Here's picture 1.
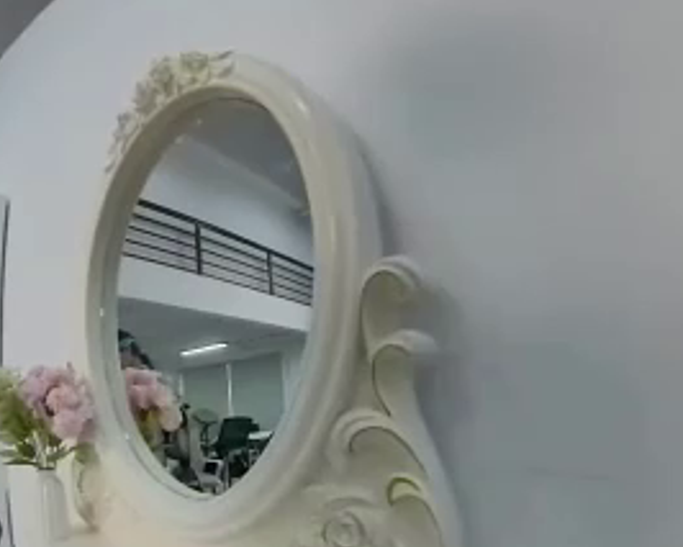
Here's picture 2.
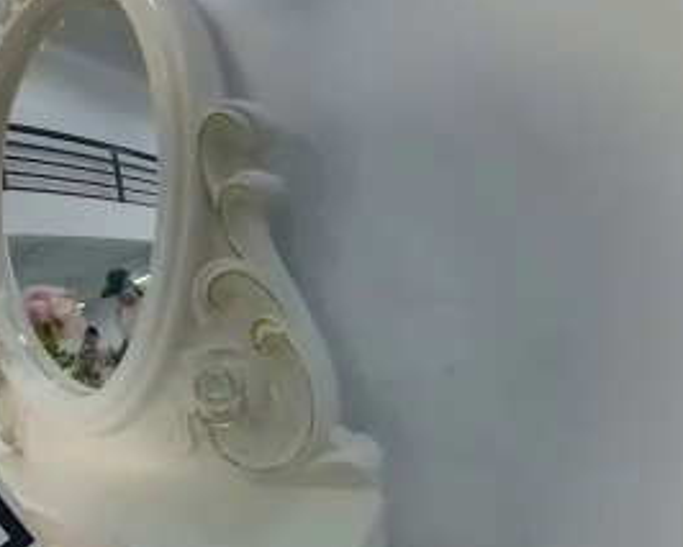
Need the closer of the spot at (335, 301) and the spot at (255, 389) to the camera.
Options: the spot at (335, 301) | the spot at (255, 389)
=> the spot at (255, 389)
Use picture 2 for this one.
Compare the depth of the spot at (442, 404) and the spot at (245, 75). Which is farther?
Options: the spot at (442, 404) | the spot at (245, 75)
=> the spot at (245, 75)
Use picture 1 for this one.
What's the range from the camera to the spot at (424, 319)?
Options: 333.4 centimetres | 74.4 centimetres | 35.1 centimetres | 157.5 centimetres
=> 35.1 centimetres
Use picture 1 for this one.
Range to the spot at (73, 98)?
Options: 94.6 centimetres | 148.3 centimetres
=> 94.6 centimetres
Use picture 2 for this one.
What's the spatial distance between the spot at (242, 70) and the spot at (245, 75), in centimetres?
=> 0.7 centimetres
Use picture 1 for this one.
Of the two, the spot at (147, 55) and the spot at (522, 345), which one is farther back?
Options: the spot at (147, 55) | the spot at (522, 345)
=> the spot at (147, 55)
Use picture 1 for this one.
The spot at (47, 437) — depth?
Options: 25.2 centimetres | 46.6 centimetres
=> 46.6 centimetres
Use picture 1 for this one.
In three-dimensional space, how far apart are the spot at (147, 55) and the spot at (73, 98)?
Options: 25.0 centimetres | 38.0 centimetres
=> 38.0 centimetres
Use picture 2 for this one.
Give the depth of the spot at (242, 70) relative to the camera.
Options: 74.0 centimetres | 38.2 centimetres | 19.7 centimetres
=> 38.2 centimetres
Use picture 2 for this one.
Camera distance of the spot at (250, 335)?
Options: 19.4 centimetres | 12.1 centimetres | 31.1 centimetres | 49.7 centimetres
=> 31.1 centimetres
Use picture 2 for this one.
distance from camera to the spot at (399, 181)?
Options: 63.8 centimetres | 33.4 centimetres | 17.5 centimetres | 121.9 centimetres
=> 33.4 centimetres
